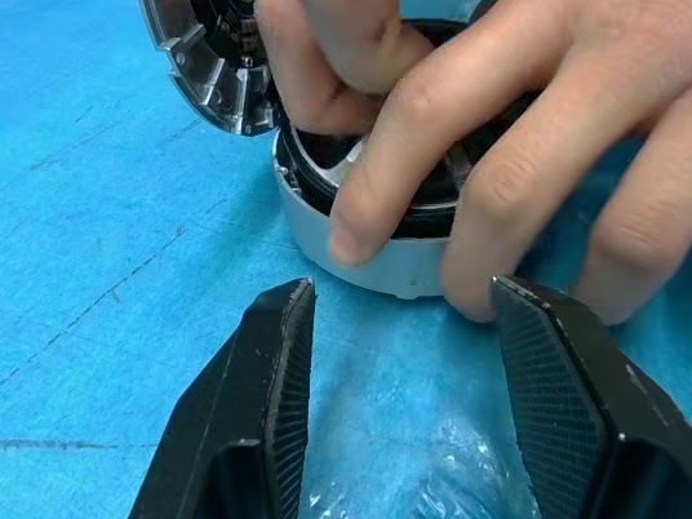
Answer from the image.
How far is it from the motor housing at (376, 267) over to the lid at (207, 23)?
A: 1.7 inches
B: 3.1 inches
B

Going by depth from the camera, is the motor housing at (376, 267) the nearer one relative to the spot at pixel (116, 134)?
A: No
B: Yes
B

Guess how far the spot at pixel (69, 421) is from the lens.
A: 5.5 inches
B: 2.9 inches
A

